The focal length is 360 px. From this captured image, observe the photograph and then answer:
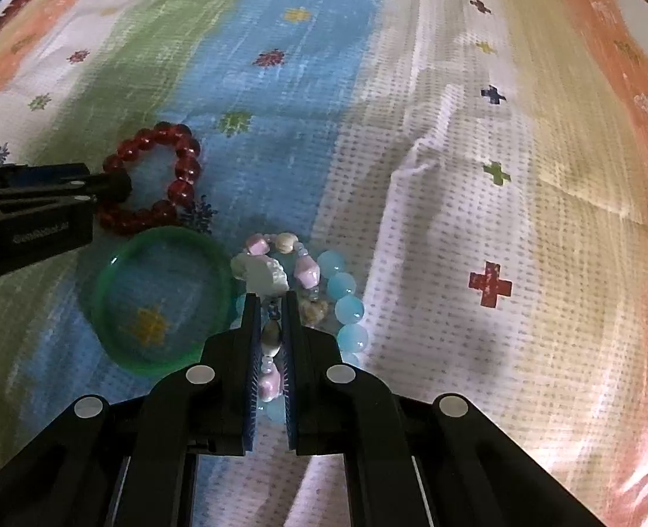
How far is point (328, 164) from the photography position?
0.17 m

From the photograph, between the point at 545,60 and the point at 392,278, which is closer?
the point at 392,278

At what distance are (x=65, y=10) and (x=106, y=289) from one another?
352mm

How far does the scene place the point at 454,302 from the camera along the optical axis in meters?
0.14

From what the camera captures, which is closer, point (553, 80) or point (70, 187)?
point (70, 187)

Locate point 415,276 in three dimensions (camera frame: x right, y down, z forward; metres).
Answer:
(0.038, 0.006, 0.148)

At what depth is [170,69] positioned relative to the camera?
0.20 m

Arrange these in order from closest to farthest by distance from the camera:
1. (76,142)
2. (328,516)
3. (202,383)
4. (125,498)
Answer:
(125,498), (202,383), (328,516), (76,142)

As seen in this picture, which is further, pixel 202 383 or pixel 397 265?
pixel 397 265

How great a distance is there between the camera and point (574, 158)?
0.17 m

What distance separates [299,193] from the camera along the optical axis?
0.16 meters

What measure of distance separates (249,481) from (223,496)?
0.01m

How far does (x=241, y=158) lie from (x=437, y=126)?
10.4cm

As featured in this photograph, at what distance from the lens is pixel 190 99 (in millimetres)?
190

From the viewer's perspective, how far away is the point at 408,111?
17.7cm

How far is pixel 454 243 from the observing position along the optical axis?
0.15m

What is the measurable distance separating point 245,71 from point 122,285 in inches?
5.74

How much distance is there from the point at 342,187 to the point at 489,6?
22.3 cm

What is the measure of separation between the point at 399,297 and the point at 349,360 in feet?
0.11

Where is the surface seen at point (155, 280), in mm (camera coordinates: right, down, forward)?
(-79, 9, 156)

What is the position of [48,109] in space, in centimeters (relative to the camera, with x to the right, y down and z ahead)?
(-20.8, -11.4, 19.6)

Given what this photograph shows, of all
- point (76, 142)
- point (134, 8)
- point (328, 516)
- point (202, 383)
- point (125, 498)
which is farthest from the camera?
point (134, 8)

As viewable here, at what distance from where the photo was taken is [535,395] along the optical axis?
12.9cm
